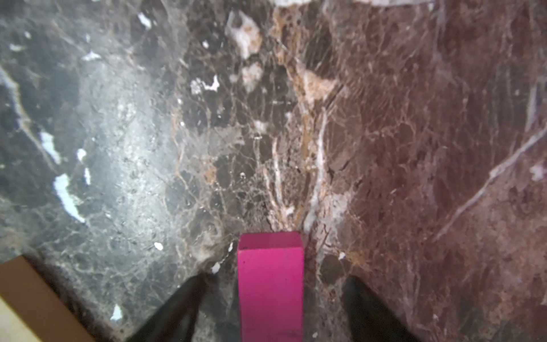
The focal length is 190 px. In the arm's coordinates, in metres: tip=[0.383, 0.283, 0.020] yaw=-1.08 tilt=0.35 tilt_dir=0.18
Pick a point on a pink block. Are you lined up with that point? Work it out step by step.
Pink block: at (270, 253)
Going straight down, the gripper lands at: (272, 285)
Error right in the image: about -0.002 m
Error up in the image: about 0.022 m
Image right, in the arm's axes = (cos(yaw), sin(yaw)) = (cos(-1.08), sin(-1.08)) = (0.471, -0.882)
Image up, in the arm's axes = (-sin(yaw), cos(yaw)) = (0.882, 0.471)
Move = error right * image right + error up * image up = -0.002 * (0.471, -0.882) + 0.022 * (0.882, 0.471) = (0.018, 0.012) m
Target = tip + move = (0.383, 0.283) + (0.018, 0.012) = (0.401, 0.295) m
Length of the move = sqrt(0.018^2 + 0.012^2) = 0.022 m
Lined up (within 0.02 m)? 0.022 >= 0.02, so no
